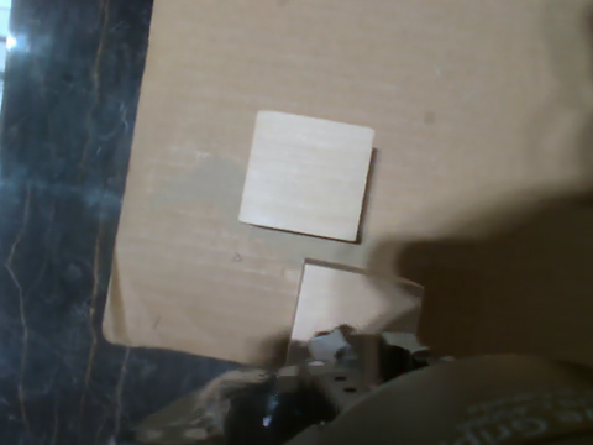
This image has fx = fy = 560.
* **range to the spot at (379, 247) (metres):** 0.283
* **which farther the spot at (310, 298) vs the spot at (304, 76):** spot at (304, 76)
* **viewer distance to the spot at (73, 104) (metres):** 0.298
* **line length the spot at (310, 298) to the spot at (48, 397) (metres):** 0.166
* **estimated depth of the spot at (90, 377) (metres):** 0.296
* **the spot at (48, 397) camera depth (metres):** 0.297
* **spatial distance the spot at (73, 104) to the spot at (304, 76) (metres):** 0.126
